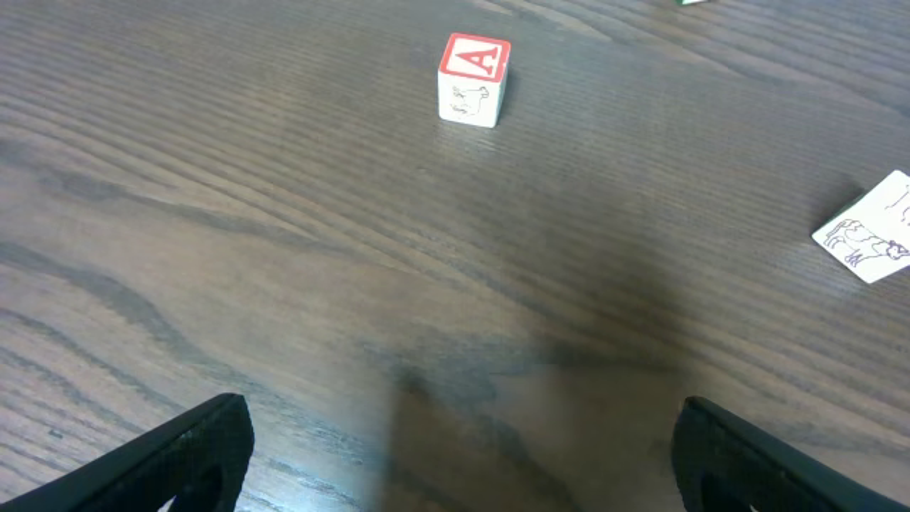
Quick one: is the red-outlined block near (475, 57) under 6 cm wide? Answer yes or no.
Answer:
Yes.
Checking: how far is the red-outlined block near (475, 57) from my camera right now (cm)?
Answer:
Depth: 22.1 cm.
